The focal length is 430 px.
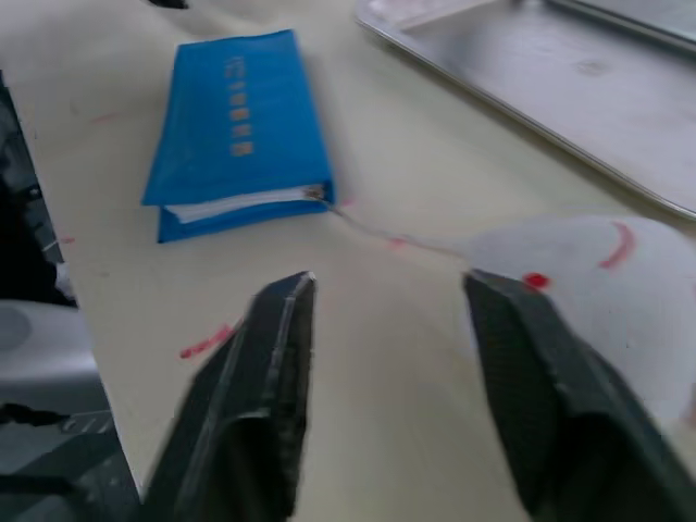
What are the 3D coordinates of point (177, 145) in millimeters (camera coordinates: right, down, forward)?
(-86, -57, 218)

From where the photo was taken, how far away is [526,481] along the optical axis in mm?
68

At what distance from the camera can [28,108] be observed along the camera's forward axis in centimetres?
30.3

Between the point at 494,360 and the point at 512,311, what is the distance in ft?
0.04

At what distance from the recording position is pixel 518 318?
0.07 metres

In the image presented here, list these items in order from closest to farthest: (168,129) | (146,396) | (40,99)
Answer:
(146,396) → (168,129) → (40,99)

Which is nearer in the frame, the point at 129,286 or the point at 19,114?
the point at 129,286

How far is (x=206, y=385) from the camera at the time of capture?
2.52 inches

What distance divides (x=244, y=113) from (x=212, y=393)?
0.20m

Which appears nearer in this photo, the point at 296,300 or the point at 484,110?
the point at 296,300

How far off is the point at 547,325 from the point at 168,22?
0.44m

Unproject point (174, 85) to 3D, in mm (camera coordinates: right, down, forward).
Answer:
(-104, -104, 260)

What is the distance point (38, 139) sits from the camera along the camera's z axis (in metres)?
0.28

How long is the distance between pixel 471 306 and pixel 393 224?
0.11 m

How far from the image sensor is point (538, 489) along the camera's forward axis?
2.59 inches

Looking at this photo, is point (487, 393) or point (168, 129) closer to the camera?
point (487, 393)

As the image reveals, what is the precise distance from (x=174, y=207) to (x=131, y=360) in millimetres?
70

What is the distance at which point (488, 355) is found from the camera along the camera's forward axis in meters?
0.09

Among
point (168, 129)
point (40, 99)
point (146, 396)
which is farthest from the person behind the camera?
point (40, 99)

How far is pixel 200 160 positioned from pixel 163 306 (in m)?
0.07

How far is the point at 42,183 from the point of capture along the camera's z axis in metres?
0.24

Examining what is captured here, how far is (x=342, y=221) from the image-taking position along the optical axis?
212 millimetres

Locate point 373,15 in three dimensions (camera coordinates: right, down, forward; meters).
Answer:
(0.022, -0.193, 0.343)
